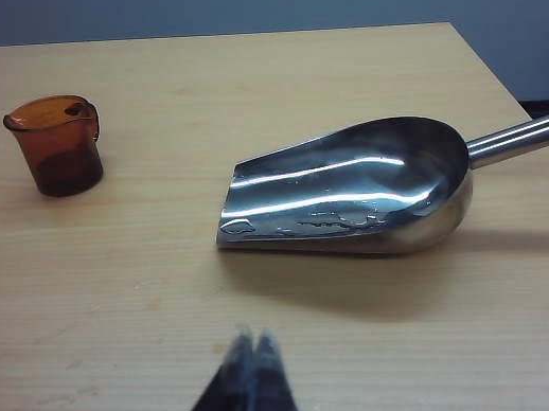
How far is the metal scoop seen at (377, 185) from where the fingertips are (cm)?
roughly 23.9 cm

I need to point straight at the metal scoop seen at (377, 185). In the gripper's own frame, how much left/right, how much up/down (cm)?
5.7 cm to the right; 10.5 cm down

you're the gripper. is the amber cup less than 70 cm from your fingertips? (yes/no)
yes

